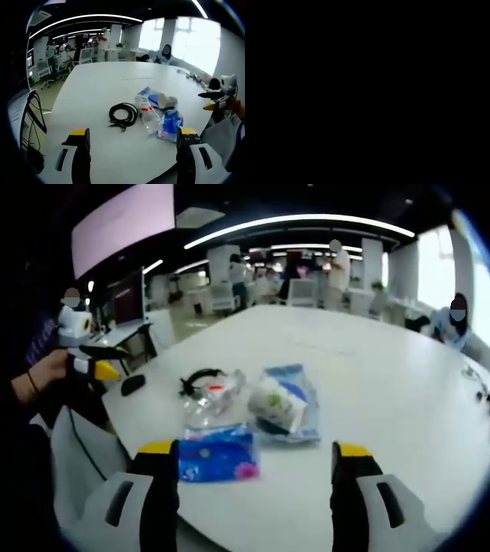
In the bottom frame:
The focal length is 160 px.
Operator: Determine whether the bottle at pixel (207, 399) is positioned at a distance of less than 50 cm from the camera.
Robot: Yes.
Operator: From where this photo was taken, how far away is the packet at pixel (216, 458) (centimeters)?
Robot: 22.3 cm.
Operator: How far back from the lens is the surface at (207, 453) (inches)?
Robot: 9.0 in.
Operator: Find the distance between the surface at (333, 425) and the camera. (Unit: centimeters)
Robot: 26.6 cm.
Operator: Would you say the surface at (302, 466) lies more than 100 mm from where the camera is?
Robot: Yes.
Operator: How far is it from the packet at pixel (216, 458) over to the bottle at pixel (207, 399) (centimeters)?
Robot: 11.5 cm.
